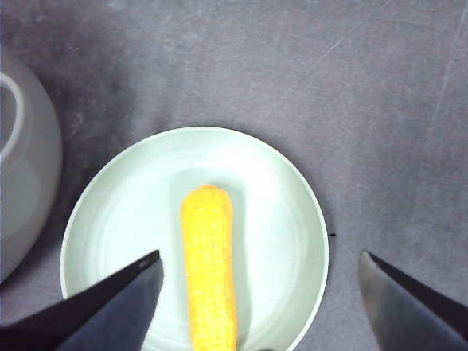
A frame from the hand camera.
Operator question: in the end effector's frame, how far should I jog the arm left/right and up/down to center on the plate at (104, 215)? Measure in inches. It's 5.0 inches to the left and 2.1 inches down.
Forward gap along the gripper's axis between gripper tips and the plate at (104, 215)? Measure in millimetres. Roughly 153 millimetres ahead of the tips.
